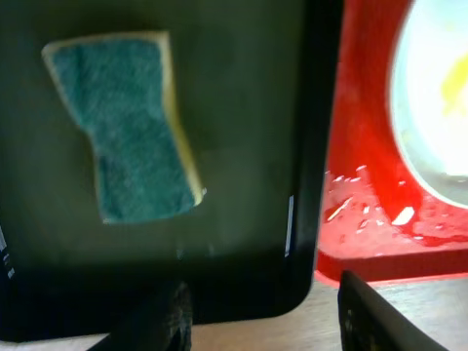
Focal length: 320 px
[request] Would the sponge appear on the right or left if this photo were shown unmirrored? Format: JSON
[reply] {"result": "left"}
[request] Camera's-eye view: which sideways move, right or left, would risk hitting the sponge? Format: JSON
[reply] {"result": "left"}
